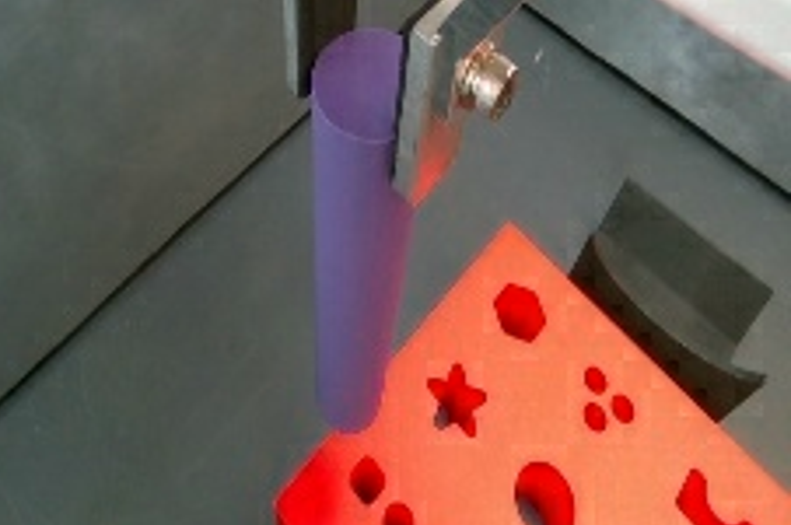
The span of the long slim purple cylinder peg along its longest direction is 15.8 cm.
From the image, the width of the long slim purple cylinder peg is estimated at 3.1 cm.
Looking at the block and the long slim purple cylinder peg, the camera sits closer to the long slim purple cylinder peg.
